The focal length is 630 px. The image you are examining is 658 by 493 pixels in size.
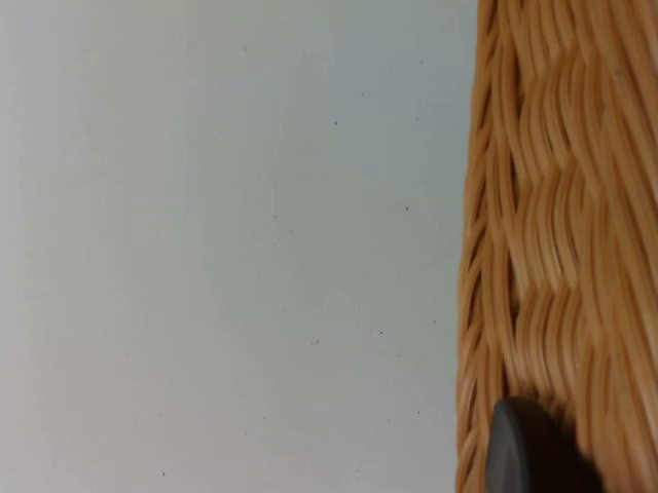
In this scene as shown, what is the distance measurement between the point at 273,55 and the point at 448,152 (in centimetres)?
9.8

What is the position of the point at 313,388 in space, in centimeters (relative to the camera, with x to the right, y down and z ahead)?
(-0.9, 6.0, 28.8)

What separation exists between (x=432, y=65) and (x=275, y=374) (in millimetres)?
158

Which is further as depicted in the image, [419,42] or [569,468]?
[419,42]

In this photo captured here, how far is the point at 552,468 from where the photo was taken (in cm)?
8.9

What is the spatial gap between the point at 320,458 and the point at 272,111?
164 millimetres

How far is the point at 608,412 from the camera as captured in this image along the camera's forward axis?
92mm

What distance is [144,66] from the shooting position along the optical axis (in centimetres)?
29.9

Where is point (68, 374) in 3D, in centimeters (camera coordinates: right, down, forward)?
(-10.9, 4.8, 26.3)

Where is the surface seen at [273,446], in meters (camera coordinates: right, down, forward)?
(-0.026, 0.084, 0.280)

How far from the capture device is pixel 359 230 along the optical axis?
0.29 meters

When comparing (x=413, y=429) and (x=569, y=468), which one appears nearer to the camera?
(x=569, y=468)

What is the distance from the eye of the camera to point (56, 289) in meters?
0.27

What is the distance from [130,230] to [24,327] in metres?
0.06

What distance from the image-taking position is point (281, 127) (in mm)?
304

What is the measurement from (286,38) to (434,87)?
77 millimetres

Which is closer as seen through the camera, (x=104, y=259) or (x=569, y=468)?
(x=569, y=468)

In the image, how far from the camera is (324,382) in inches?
11.36

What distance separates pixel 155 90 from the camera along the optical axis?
29.8 centimetres

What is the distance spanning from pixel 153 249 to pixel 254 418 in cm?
8.8

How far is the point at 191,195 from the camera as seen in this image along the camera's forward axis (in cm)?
29.2
